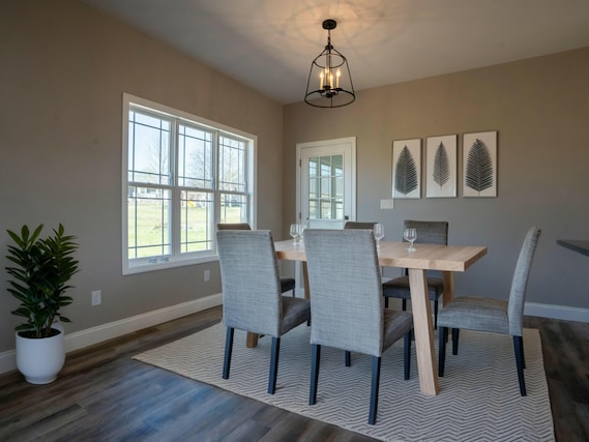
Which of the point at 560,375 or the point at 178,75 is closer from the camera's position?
the point at 560,375

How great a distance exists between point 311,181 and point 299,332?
2.43 m

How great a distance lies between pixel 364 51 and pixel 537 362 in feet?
9.78

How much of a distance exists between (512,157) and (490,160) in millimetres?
211

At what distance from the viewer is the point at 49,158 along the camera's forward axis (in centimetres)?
255

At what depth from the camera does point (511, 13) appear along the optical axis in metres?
2.77

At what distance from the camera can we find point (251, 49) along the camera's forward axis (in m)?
3.44

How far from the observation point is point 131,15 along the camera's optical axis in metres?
2.88

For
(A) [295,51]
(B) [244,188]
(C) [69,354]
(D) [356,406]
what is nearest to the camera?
(D) [356,406]

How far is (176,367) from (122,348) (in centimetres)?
65

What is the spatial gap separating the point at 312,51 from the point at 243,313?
102 inches

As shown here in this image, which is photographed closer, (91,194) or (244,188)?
(91,194)

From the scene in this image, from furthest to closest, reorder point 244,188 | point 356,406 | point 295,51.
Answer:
point 244,188 > point 295,51 > point 356,406

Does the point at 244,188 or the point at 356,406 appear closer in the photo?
the point at 356,406

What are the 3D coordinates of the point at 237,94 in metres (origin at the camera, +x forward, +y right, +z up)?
(4.29, -0.68, 1.51)

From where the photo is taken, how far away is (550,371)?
2260mm

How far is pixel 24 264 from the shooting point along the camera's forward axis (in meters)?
2.19

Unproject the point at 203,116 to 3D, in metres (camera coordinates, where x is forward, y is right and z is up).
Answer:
(3.80, -0.96, 1.11)

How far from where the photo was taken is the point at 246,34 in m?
3.16

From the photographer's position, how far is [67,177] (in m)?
2.67

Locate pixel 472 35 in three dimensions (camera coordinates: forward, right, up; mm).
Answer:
(3123, 1580, 1644)

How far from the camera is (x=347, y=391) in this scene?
2032 millimetres

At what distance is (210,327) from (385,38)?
3030 millimetres
